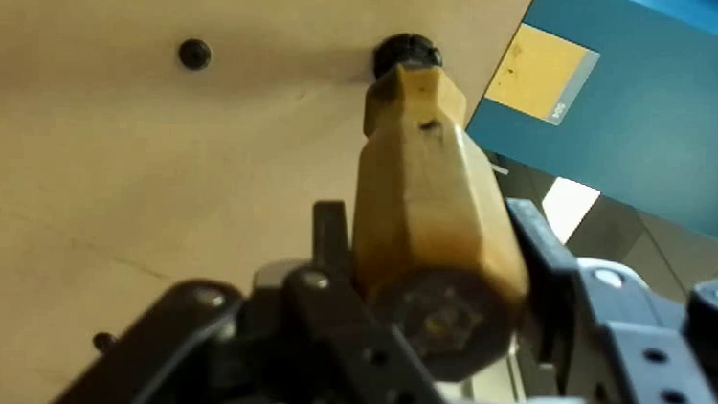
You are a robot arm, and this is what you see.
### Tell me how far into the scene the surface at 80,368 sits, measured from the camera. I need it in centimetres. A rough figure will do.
approx. 37 centimetres

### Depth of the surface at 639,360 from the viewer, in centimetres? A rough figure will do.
approx. 10 centimetres

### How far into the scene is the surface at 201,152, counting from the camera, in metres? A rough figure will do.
approx. 0.31 metres

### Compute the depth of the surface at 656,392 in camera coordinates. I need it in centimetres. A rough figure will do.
approx. 10 centimetres

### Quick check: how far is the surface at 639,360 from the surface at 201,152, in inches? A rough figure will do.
approx. 9 inches

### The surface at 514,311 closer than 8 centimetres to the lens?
no

